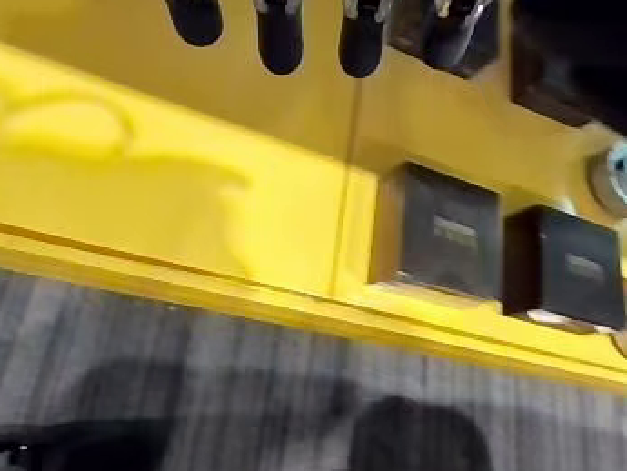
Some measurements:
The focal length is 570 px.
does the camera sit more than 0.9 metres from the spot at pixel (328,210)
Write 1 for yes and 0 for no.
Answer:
0
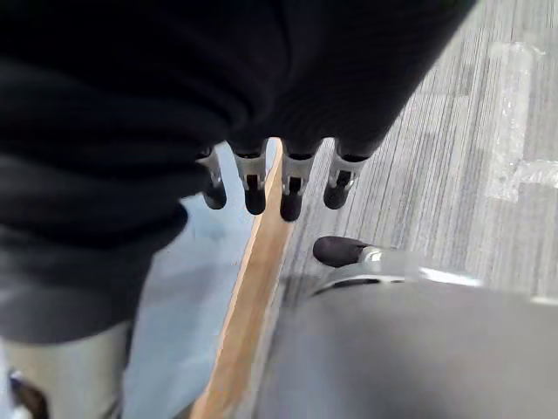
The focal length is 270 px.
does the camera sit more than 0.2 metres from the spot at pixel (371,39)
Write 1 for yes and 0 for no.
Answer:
0
